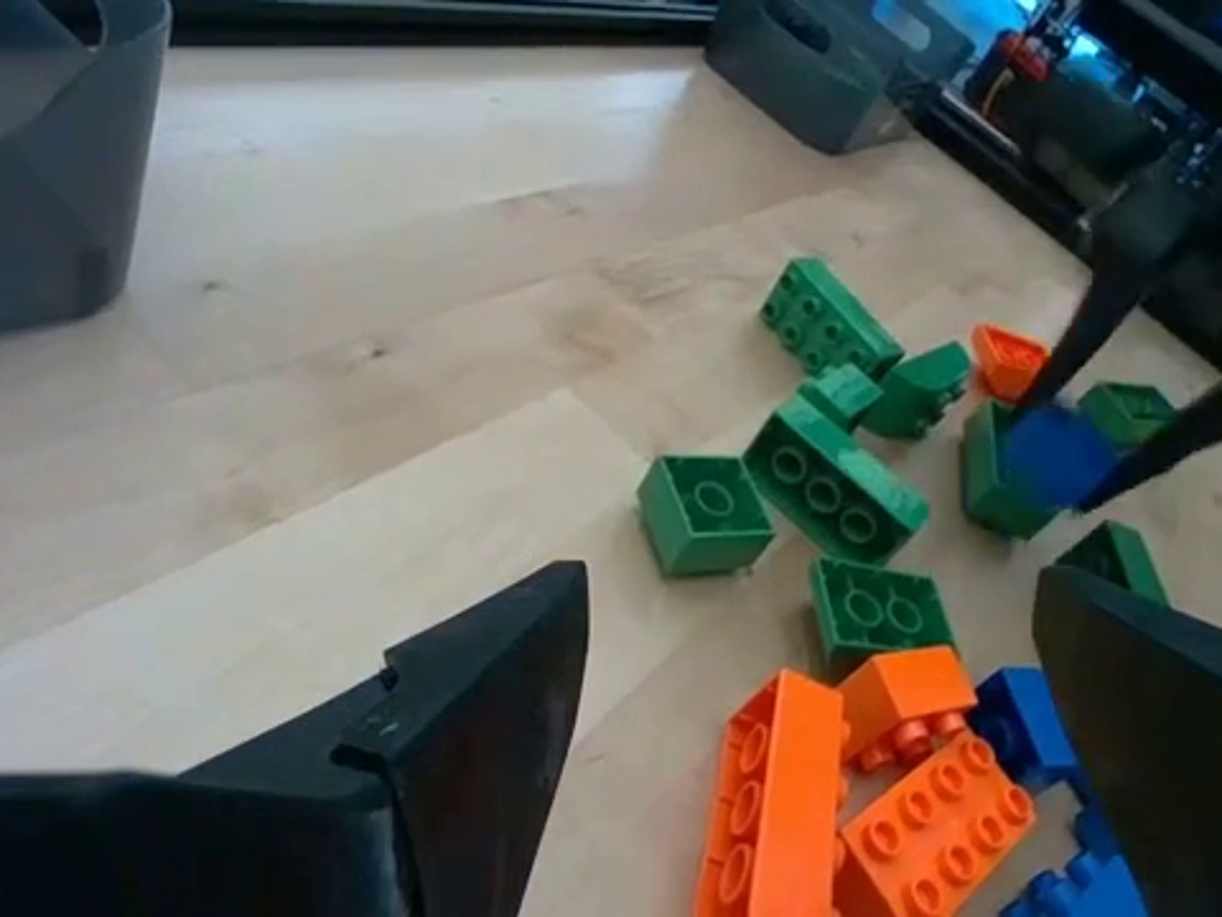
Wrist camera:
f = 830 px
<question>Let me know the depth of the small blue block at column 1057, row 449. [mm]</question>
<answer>278 millimeters</answer>
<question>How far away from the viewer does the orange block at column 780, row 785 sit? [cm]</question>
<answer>19.2 centimeters</answer>
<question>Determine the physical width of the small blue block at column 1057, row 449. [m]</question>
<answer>0.033 meters</answer>
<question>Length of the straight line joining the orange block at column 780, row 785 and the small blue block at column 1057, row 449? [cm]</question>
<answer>15.3 centimeters</answer>
